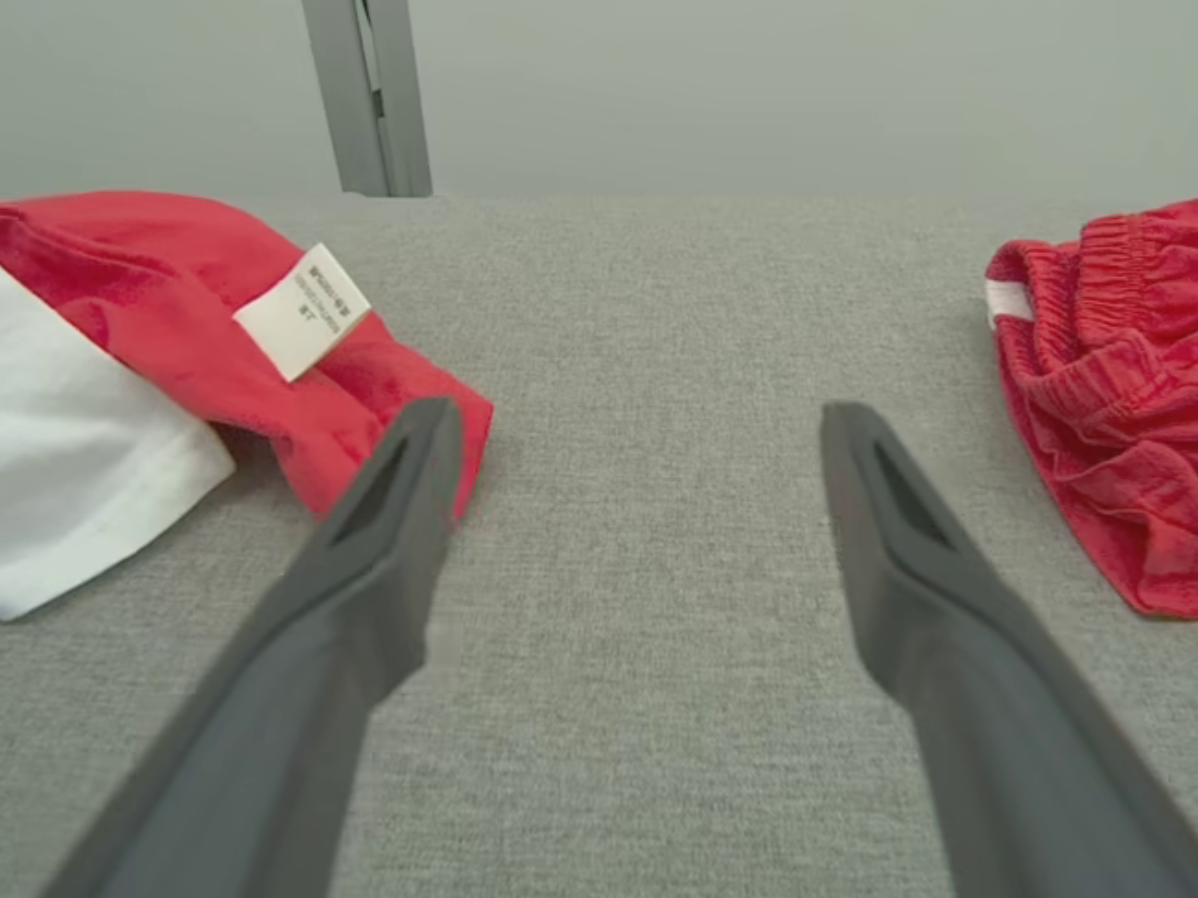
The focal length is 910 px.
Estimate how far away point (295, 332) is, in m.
0.243
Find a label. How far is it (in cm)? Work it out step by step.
Location: (308, 310)
Edges: (262, 349), (348, 276)
Size in the image = √((348 - 262)² + (349 - 276)²) = 113 px
True size ≈ 3.0 cm
Distance = focal length · true size / size in the image = 910 · 3.0 / 113 = 24.2 cm
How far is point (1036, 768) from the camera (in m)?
0.065
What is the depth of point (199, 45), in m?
0.703
